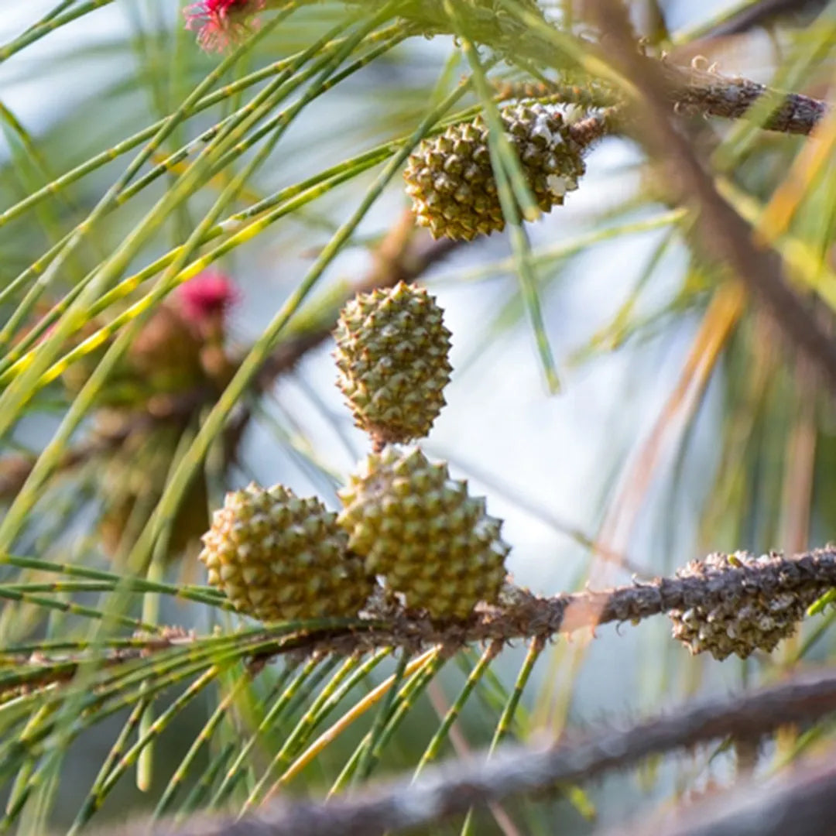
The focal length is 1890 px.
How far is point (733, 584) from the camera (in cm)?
18.1
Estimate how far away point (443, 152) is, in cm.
19.1
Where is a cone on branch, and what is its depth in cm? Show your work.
Pixel: (471, 173)
Endpoints: (412, 201), (577, 135)
Size in the image = sqrt((577 - 412)^2 + (201 - 135)^2) = 178 px
Physical size: about 1.8 cm
Distance = focal length * physical size / size in the image = 1890 * 1.8 / 178 = 19.1 cm
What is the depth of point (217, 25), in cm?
18.6
